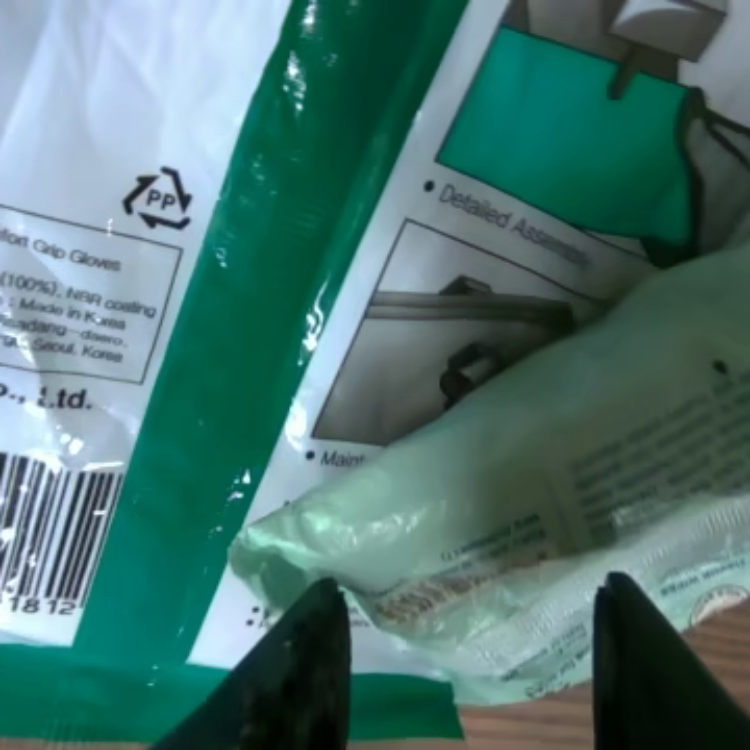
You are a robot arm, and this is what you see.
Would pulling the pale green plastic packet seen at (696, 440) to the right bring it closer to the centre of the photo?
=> no
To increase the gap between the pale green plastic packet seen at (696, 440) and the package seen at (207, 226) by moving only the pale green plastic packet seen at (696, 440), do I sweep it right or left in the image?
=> right
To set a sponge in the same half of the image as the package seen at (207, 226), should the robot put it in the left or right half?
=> left
